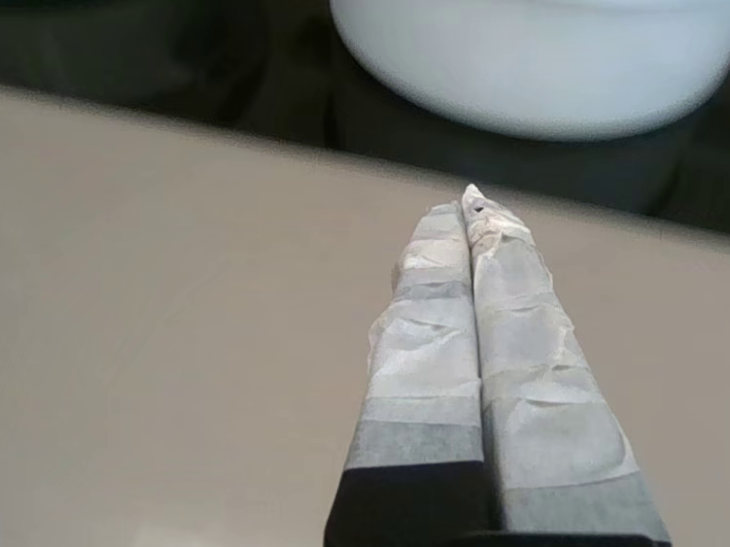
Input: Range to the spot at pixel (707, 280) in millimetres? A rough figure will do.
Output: Estimated at 340 millimeters.
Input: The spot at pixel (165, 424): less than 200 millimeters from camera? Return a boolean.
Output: false
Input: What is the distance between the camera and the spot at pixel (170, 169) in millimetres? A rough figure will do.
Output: It's roughly 403 millimeters from the lens.
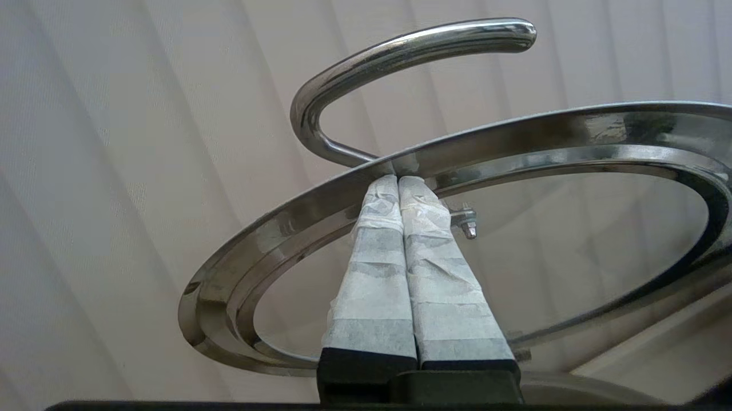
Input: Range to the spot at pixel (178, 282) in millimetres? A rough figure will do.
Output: Estimated at 353 millimeters.
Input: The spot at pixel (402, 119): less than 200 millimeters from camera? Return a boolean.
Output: false
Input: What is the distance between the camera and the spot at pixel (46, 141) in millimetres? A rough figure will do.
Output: It's roughly 296 millimeters from the lens.
